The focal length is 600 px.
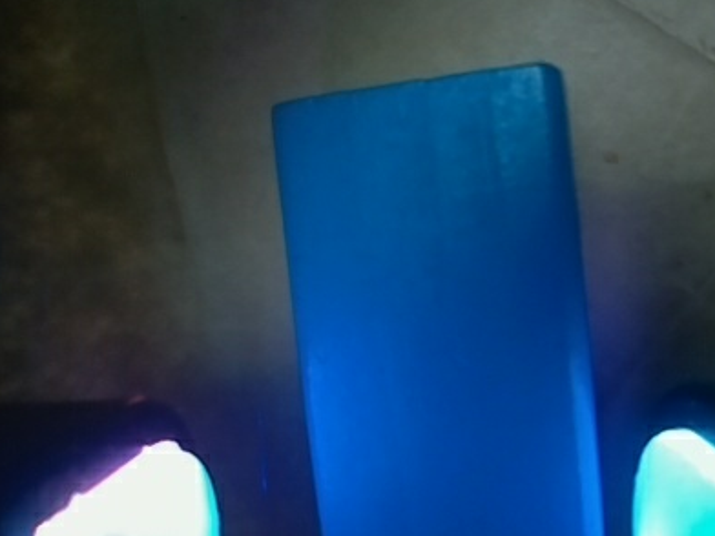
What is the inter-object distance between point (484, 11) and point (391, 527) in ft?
0.22

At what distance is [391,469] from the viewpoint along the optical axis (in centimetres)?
7.0

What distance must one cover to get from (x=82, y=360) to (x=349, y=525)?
51mm

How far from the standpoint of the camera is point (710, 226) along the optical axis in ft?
0.23

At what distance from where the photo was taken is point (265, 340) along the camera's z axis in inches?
3.74

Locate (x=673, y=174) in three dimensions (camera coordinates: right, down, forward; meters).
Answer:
(0.040, -0.012, 0.072)

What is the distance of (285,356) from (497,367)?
39mm

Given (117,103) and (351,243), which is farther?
(117,103)

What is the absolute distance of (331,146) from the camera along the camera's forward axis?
0.07 meters

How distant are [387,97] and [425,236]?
0.62 inches

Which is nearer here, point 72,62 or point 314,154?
point 314,154

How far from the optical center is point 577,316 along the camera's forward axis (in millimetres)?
62

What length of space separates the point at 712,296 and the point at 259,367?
65mm

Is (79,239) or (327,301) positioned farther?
(79,239)

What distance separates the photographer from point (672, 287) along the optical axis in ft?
0.24

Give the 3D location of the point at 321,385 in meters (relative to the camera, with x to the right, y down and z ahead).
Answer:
(-0.004, 0.014, 0.071)

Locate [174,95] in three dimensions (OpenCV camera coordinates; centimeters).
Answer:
(-3.0, -2.8, 9.7)

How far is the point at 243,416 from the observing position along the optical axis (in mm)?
97

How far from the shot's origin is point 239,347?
0.10 metres

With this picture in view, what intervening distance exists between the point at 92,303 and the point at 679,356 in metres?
0.09

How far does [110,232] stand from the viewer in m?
0.10
